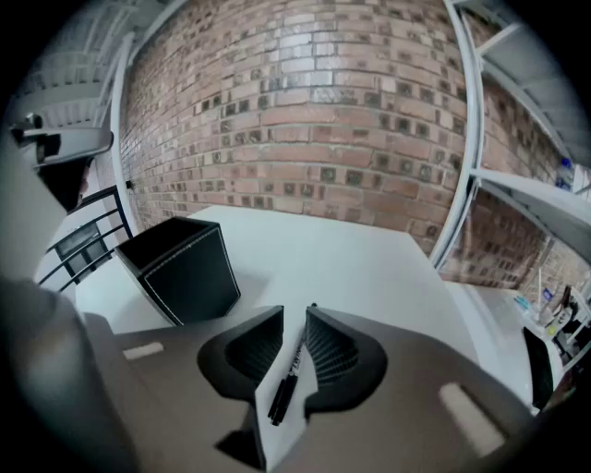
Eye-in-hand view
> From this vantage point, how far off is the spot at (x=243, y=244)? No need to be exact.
around 32 cm
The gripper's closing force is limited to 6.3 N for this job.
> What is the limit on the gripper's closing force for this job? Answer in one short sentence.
The closing force is limited to 6.3 N.
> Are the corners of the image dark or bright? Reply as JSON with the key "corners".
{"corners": "dark"}
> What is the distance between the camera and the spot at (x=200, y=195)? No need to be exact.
around 59 cm
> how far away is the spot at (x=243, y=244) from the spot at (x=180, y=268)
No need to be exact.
around 23 cm
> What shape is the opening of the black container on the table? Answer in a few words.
Four-sided, roughly square
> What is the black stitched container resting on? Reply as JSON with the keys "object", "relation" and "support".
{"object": "black stitched container", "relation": "on", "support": "white table"}
